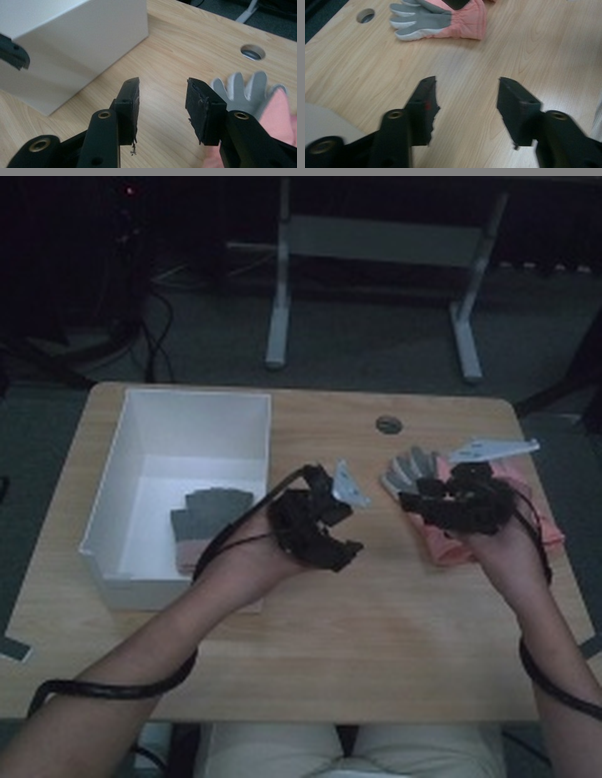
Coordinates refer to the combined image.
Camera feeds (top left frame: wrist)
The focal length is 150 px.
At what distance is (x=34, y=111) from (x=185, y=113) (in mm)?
278

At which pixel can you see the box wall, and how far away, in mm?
(69, 45), 230 mm

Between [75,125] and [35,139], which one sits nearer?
[35,139]

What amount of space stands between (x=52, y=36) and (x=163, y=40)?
239 mm

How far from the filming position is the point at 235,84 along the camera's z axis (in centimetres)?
26.1

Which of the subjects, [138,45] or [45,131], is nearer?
[45,131]

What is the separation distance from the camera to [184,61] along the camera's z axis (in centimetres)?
33.0

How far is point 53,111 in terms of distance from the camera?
0.907 ft

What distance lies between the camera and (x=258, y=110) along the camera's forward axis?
21.2 cm

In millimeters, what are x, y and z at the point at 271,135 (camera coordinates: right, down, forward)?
(154, 65, 189)

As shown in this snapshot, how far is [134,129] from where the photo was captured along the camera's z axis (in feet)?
0.253

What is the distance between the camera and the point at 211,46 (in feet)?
1.149

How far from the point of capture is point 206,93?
81 mm

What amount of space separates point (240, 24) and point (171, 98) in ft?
0.940

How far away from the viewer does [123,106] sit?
0.240ft

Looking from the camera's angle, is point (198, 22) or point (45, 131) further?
point (198, 22)

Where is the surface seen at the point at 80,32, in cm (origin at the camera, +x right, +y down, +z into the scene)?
(-10.4, -8.0, 23.3)

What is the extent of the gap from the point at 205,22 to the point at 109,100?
0.319m
